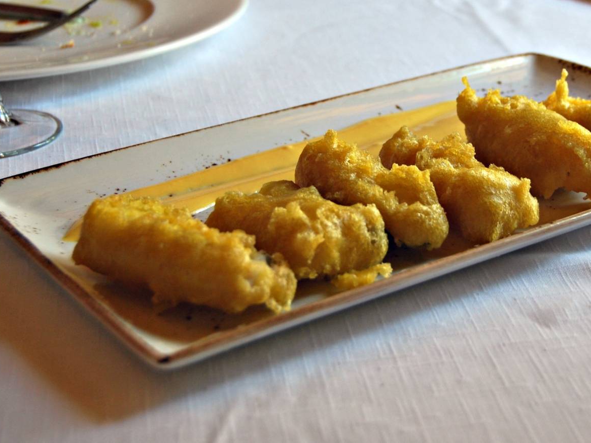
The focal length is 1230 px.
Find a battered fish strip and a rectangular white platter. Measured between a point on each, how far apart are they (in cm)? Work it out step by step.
Battered fish strip: at (180, 256), depth ≈ 42.4 cm
Rectangular white platter: at (200, 149), depth ≈ 54.8 cm
Offset across the image ≈ 4.3 cm
Depth offset = 54.8 − 42.4 = 12.4 cm
Total distance = √(offset across the image² + depth offset²) = √(4.3² + 12.4²) = 13.1 cm
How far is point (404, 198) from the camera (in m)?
0.472
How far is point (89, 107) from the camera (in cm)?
64.3
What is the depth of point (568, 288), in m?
0.459
